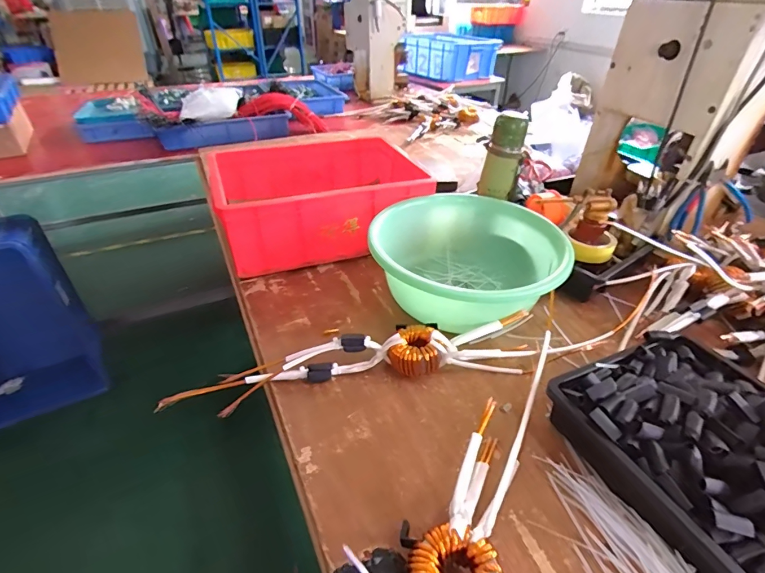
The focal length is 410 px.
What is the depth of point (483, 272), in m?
0.635
